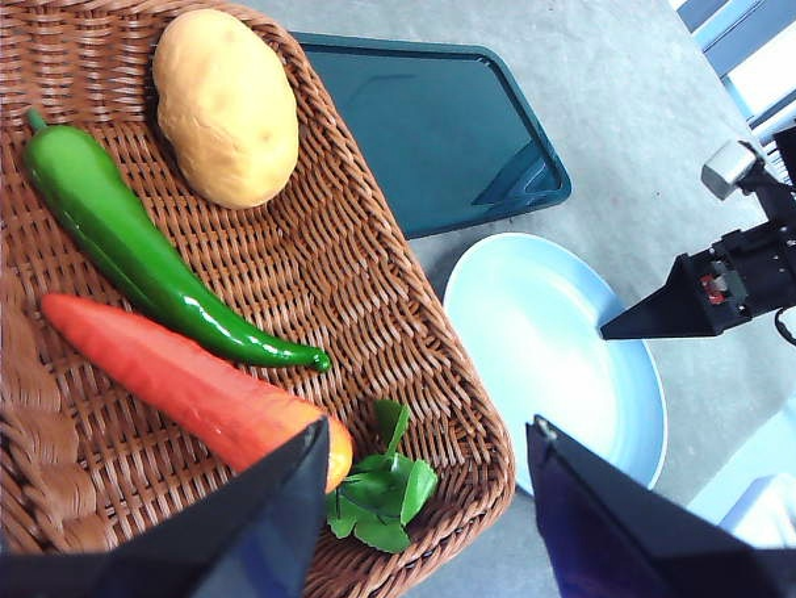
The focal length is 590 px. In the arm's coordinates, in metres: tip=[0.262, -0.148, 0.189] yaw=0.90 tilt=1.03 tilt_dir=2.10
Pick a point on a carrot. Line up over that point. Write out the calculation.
Carrot: at (243, 417)
Spot straight below the gripper: (216, 583)
Gap right in the picture ≈ -0.011 m, ignoring height (the point only appears right of the landing spot because of the viewpoint)
Gap up in the picture ≈ 0.055 m
Picture right, in the arm's axes = (cos(yaw), sin(yaw)) = (cos(0.90), sin(0.90)) = (0.622, 0.783)
Picture up, in the arm's axes = (-sin(yaw), cos(yaw)) = (-0.783, 0.622)
Move = gap right * picture right + gap up * picture up = -0.011 * (0.622, 0.783) + 0.055 * (-0.783, 0.622) = (-0.050, 0.026) m
New position = tip + move = (0.262, -0.148) + (-0.050, 0.026) = (0.212, -0.122) m
Length of the move = sqrt((-0.050)^2 + 0.026^2) = 0.056 m
Lined up before the move (within 0.02 m)? 0.056 >= 0.02, so no
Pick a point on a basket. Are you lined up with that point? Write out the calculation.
Basket: at (317, 263)
Spot straight below the gripper: (216, 583)
Gap right in the picture ≈ 0.019 m
Gap up in the picture ≈ 0.162 m
Picture right, in the arm's axes = (cos(yaw), sin(yaw)) = (cos(0.90), sin(0.90)) = (0.622, 0.783)
Picture up, in the arm's axes = (-sin(yaw), cos(yaw)) = (-0.783, 0.622)
Move = gap right * picture right + gap up * picture up = 0.019 * (0.622, 0.783) + 0.162 * (-0.783, 0.622) = (-0.115, 0.116) m
New position = tip + move = (0.262, -0.148) + (-0.115, 0.116) = (0.147, -0.032) m
Length of the move = sqrt((-0.115)^2 + 0.116^2) = 0.163 m
Lined up (within 0.02 m)? 0.163 >= 0.02, so no
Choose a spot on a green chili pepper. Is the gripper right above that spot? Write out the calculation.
Green chili pepper: at (80, 183)
Spot straight below the gripper: (216, 583)
Gap right in the picture ≈ -0.094 m
Gap up in the picture ≈ 0.146 m
Picture right, in the arm's axes = (cos(yaw), sin(yaw)) = (cos(0.90), sin(0.90)) = (0.622, 0.783)
Picture up, in the arm's axes = (-sin(yaw), cos(yaw)) = (-0.783, 0.622)
Move = gap right * picture right + gap up * picture up = -0.094 * (0.622, 0.783) + 0.146 * (-0.783, 0.622) = (-0.173, 0.017) m
New position = tip + move = (0.262, -0.148) + (-0.173, 0.017) = (0.089, -0.131) m
Length of the move = sqrt((-0.173)^2 + 0.017^2) = 0.174 m
Lined up (within 0.02 m)? 0.174 >= 0.02, so no
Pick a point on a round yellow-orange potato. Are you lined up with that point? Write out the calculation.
Round yellow-orange potato: at (226, 105)
Spot straight below the gripper: (216, 583)
Gap right in the picture ≈ -0.049 m
Gap up in the picture ≈ 0.191 m
Picture right, in the arm's axes = (cos(yaw), sin(yaw)) = (cos(0.90), sin(0.90)) = (0.622, 0.783)
Picture up, in the arm's axes = (-sin(yaw), cos(yaw)) = (-0.783, 0.622)
Move = gap right * picture right + gap up * picture up = -0.049 * (0.622, 0.783) + 0.191 * (-0.783, 0.622) = (-0.180, 0.080) m
New position = tip + move = (0.262, -0.148) + (-0.180, 0.080) = (0.082, -0.068) m
Length of the move = sqrt((-0.180)^2 + 0.080^2) = 0.197 m
Lined up (within 0.02 m)? 0.197 >= 0.02, so no
